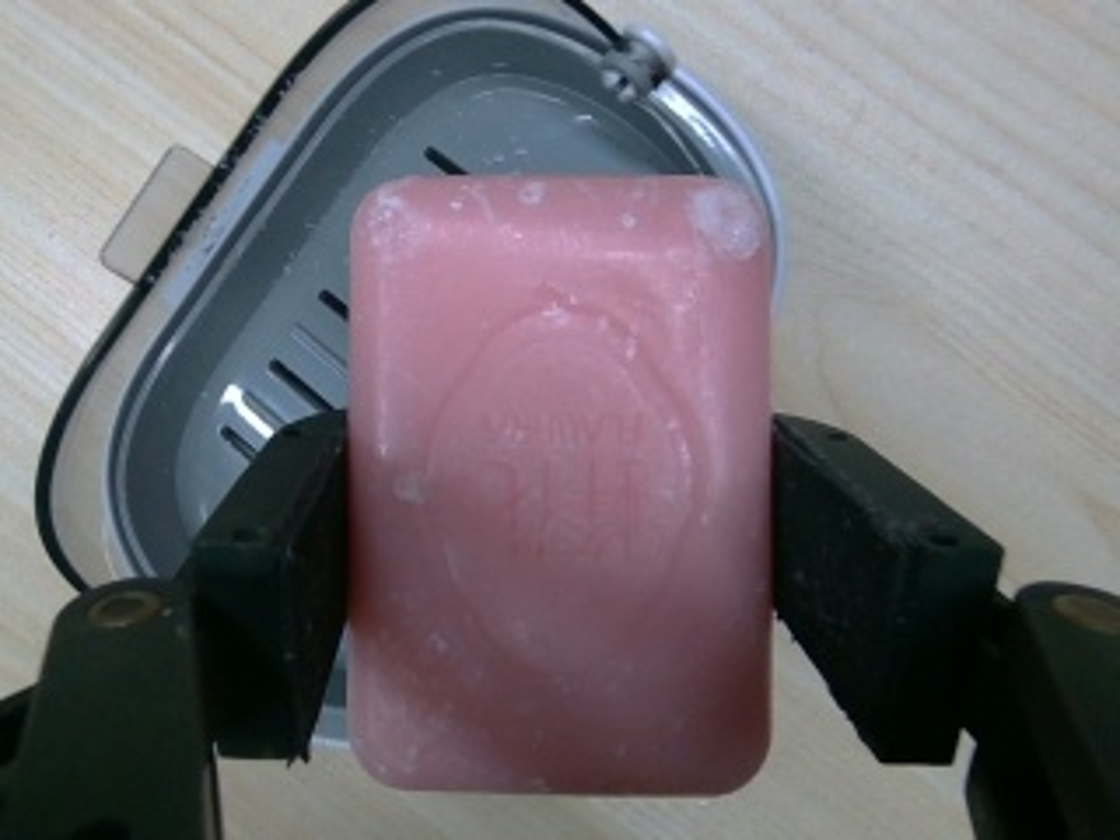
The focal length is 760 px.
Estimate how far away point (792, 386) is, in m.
0.16
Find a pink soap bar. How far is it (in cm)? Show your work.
Position in the image: (558, 295)
Opposite edges: (558, 180), (558, 789)
Apparent size = 789 - 180 = 609 px
True size ≈ 7.0 cm
Distance from the camera = focal length · true size / apparent size = 760 · 7.0 / 609 = 8.7 cm
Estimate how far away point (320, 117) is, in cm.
13.4
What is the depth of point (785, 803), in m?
0.17
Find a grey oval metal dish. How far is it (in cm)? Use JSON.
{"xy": [432, 89], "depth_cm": 13.4}
